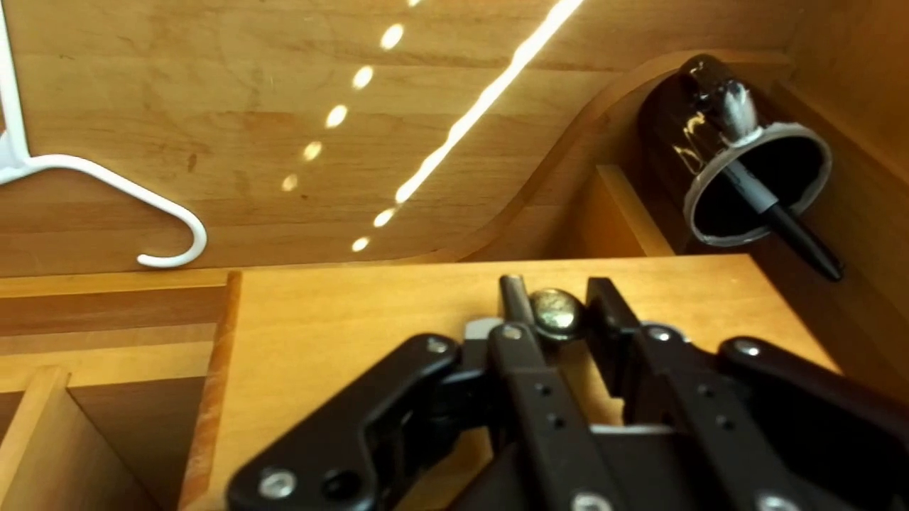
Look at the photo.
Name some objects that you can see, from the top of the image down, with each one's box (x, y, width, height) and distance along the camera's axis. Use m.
white plastic hanger: [0, 0, 207, 268], 0.297 m
brown ceramic mug: [638, 55, 194, 192], 0.275 m
black marker: [724, 160, 120, 122], 0.286 m

